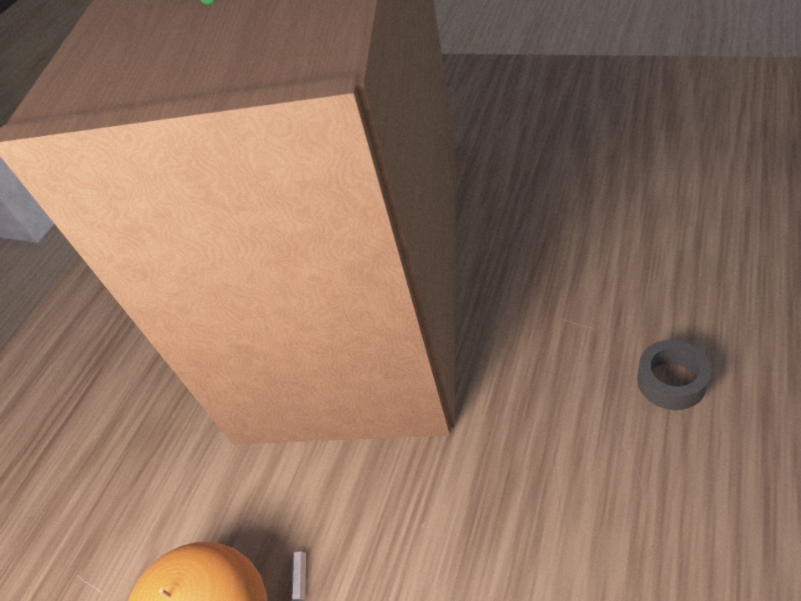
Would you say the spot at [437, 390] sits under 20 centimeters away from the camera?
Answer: no
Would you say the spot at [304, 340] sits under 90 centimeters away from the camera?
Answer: yes
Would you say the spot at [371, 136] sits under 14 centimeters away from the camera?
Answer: no
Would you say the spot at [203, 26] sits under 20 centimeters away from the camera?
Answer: no
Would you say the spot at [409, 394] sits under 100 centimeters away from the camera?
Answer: yes
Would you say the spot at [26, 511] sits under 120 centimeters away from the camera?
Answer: yes
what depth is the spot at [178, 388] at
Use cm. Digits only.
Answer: 57.4
